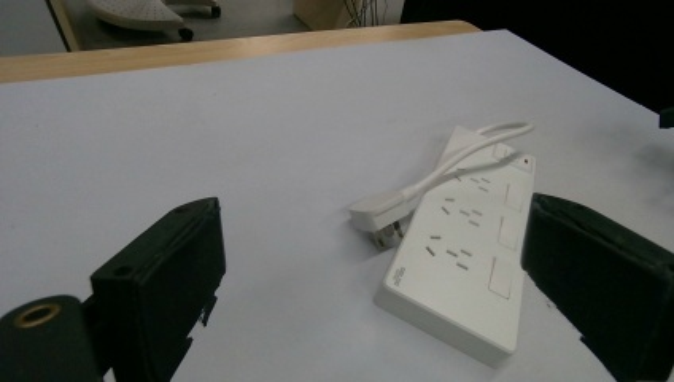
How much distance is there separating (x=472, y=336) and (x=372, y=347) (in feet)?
0.20

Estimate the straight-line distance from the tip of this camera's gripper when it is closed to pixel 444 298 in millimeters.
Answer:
131

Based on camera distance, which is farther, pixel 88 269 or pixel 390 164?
pixel 390 164

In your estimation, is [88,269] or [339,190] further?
[339,190]

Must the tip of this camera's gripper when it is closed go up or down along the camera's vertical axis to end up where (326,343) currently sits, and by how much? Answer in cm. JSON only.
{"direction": "down", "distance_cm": 8.4}

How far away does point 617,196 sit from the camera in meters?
0.36

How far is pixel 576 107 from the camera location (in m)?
0.49

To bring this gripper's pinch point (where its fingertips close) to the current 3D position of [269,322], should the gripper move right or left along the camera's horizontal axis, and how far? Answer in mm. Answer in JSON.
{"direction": "left", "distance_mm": 51}

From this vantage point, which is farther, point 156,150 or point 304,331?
point 156,150

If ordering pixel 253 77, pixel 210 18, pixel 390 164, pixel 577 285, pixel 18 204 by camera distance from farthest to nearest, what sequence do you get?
pixel 210 18 → pixel 253 77 → pixel 390 164 → pixel 18 204 → pixel 577 285

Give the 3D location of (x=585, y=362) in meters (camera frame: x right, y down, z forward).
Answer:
(0.164, 0.113, 0.226)

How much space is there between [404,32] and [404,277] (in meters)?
0.52

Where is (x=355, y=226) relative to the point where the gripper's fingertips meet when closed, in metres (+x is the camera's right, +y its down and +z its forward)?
(0.005, 0.021, 0.160)

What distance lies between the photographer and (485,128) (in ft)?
1.24

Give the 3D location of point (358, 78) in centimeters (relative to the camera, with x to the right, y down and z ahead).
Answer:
(2.7, -14.4, 44.1)

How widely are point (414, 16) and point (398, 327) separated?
1.39 m

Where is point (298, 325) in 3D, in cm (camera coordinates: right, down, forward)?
(-2.4, 8.3, 21.3)

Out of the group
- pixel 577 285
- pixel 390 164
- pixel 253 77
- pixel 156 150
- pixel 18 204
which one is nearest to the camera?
pixel 577 285

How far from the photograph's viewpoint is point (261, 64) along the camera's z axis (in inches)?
16.78

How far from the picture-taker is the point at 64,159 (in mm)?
273

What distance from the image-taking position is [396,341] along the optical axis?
0.22 m

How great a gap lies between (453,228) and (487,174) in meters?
0.08

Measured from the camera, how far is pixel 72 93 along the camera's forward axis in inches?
13.00

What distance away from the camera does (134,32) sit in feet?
5.43

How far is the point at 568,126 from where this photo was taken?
443mm

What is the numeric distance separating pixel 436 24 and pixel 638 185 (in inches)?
18.19

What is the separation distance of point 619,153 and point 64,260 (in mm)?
562
